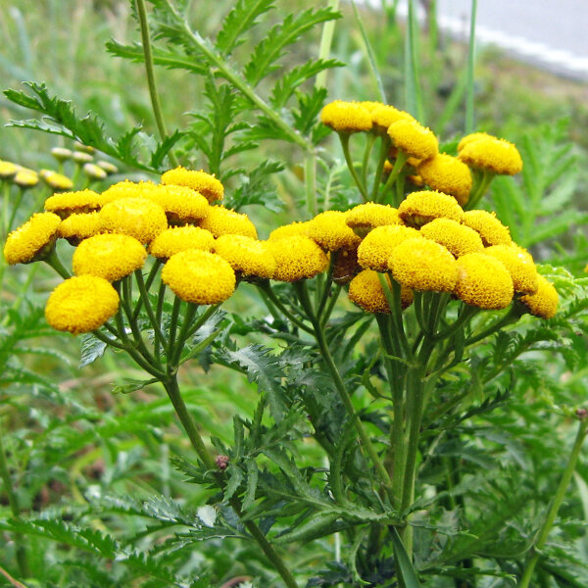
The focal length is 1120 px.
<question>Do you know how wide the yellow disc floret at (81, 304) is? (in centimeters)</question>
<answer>1.0 centimeters or so.</answer>
